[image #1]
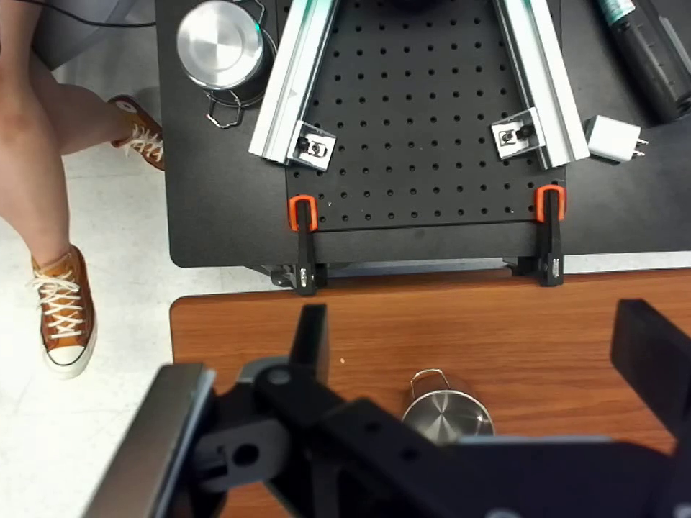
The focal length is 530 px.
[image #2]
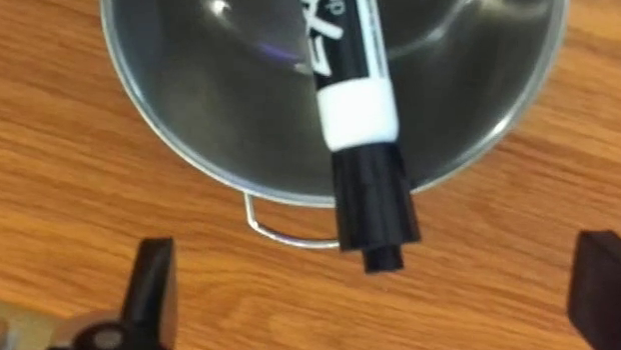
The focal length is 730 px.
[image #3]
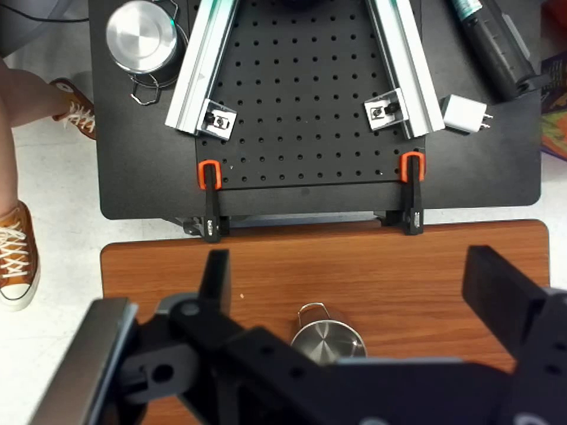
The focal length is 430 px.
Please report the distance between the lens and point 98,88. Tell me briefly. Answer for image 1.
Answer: Point 98,88 sits about 143.7 centimeters away.
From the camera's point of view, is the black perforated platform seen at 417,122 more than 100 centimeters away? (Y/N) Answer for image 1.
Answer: N.
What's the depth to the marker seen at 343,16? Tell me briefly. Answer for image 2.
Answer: The depth is 15.5 centimeters.
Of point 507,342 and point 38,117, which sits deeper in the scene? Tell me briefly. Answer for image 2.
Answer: The farther one is point 507,342.
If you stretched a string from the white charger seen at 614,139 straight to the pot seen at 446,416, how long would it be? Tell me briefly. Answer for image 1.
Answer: Straight line: 34.8 centimeters.
